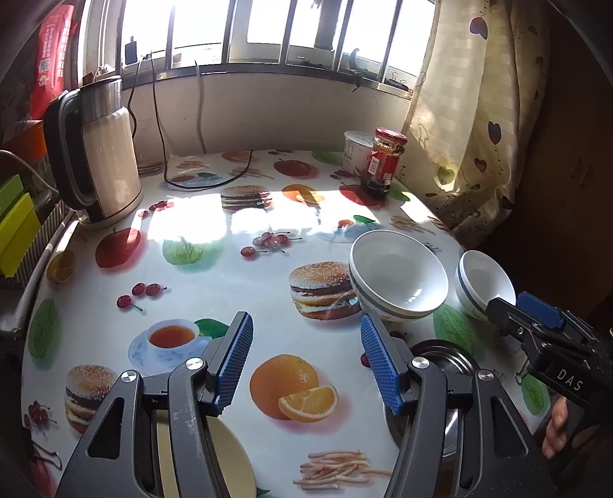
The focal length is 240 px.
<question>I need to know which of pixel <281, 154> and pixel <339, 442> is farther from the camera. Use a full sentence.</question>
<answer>As for pixel <281, 154> and pixel <339, 442>, the farther away is pixel <281, 154>.</answer>
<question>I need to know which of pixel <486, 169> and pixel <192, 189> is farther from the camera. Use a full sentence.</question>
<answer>As for pixel <486, 169> and pixel <192, 189>, the farther away is pixel <486, 169>.</answer>
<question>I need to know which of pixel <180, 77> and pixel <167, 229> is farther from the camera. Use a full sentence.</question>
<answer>As for pixel <180, 77> and pixel <167, 229>, the farther away is pixel <180, 77>.</answer>
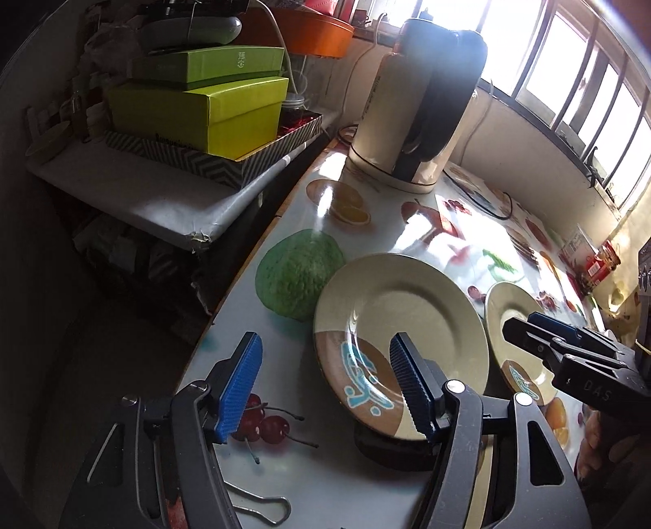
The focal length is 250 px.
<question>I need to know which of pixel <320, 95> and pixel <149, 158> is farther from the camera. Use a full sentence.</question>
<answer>As for pixel <320, 95> and pixel <149, 158>, the farther away is pixel <320, 95>.</answer>
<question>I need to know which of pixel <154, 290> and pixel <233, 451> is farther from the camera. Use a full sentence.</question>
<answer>As for pixel <154, 290> and pixel <233, 451>, the farther away is pixel <154, 290>.</answer>
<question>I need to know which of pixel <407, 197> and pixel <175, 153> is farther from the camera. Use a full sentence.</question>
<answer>As for pixel <407, 197> and pixel <175, 153>, the farther away is pixel <407, 197>.</answer>
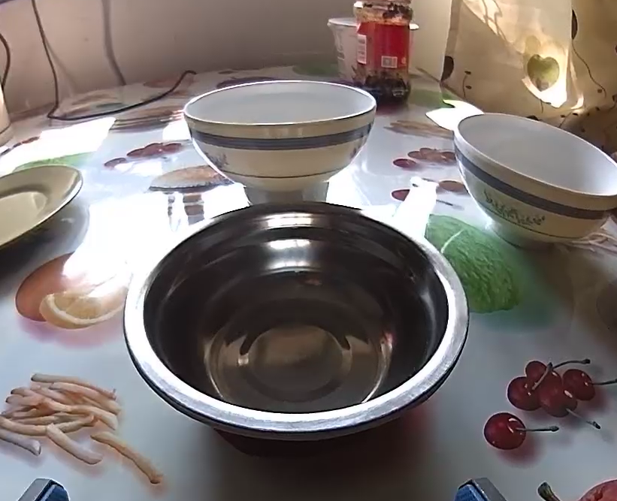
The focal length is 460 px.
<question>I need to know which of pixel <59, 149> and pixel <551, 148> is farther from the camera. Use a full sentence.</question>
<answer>As for pixel <59, 149> and pixel <551, 148>, the farther away is pixel <59, 149>.</answer>
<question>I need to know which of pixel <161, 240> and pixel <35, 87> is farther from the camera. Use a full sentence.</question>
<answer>As for pixel <161, 240> and pixel <35, 87>, the farther away is pixel <35, 87>.</answer>
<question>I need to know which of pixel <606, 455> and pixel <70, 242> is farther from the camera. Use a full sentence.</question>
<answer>As for pixel <606, 455> and pixel <70, 242>, the farther away is pixel <70, 242>.</answer>
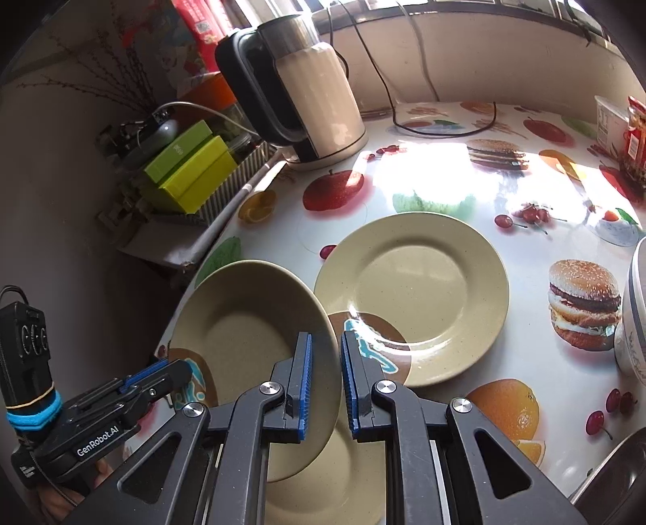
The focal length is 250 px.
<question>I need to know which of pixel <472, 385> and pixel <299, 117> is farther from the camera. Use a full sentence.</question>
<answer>As for pixel <472, 385> and pixel <299, 117>, the farther away is pixel <299, 117>.</answer>
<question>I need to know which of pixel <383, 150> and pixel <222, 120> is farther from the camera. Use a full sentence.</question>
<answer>As for pixel <383, 150> and pixel <222, 120>, the farther away is pixel <222, 120>.</answer>
